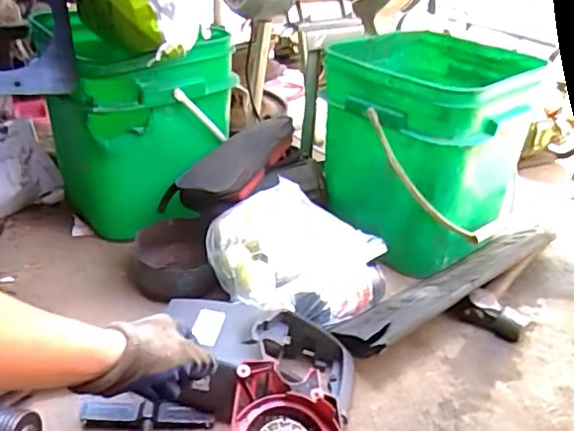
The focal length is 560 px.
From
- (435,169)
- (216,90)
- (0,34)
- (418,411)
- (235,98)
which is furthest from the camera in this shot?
(235,98)

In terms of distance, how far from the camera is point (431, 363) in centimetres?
73.0

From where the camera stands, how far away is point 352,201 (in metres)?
0.877

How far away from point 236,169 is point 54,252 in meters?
0.337

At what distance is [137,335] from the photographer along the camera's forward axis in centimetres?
45.3

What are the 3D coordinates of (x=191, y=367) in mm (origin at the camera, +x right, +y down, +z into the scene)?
(-84, 133, 491)

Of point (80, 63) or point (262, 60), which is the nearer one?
point (80, 63)

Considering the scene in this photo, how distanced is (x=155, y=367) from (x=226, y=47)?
0.523 metres

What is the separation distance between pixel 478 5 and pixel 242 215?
1000 mm

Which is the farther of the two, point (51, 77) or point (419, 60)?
point (419, 60)

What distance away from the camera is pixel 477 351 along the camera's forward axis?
2.449 ft

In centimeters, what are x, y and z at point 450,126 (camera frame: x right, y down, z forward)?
(20.6, -11.2, 70.4)

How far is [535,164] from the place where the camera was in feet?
4.554

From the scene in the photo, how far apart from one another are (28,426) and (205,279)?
0.314m

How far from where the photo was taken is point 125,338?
1.477 ft

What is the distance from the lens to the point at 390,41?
88.5cm

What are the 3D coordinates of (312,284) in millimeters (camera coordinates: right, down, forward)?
(33, 90, 731)

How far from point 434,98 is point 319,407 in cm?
39.3

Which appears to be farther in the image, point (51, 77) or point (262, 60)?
point (262, 60)

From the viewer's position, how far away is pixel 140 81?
30.08 inches

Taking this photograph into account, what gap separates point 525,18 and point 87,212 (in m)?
1.246

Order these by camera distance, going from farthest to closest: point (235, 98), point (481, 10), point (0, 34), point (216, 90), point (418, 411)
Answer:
point (481, 10)
point (235, 98)
point (0, 34)
point (216, 90)
point (418, 411)

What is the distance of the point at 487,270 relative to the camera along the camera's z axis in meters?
0.775
